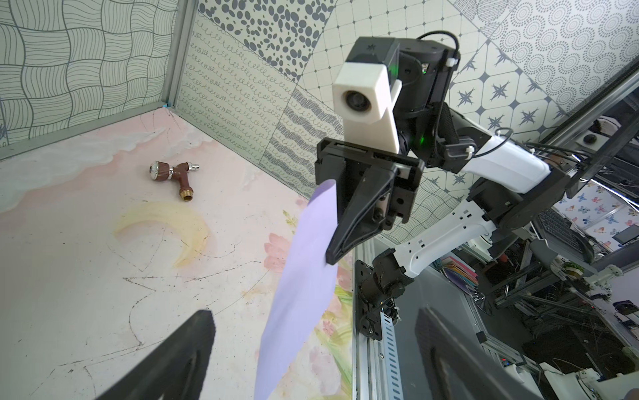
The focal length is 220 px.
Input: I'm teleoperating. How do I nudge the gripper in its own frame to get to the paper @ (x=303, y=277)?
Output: left 0.8 cm, down 2.3 cm and forward 4.6 cm
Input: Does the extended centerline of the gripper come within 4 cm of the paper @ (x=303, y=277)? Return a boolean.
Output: true
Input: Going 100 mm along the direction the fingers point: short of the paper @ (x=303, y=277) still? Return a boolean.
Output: false
